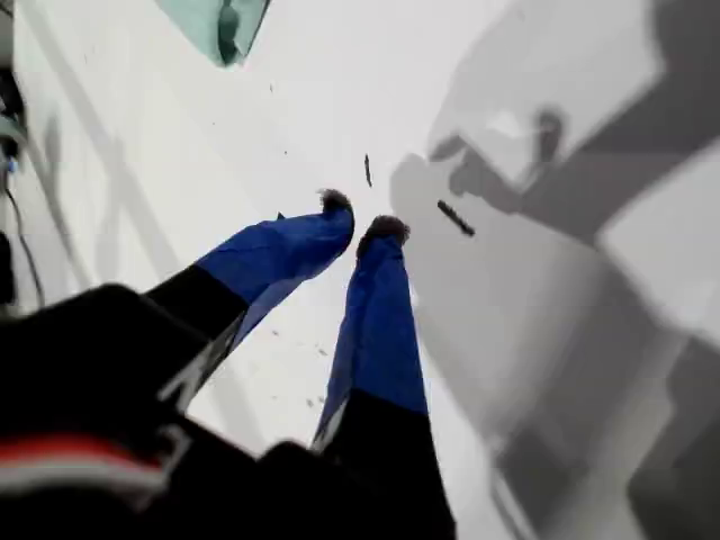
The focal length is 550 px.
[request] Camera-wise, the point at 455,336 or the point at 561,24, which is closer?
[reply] I'd say the point at 561,24.
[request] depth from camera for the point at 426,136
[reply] The point at 426,136 sits about 16.9 cm away.
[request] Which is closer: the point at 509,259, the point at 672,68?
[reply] The point at 672,68 is closer.
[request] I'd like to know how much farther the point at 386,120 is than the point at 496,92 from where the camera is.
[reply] Something like 2.6 cm.
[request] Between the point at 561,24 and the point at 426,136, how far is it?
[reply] Best guess: 4.7 cm.
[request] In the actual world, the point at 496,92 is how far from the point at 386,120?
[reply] About 3.9 cm.
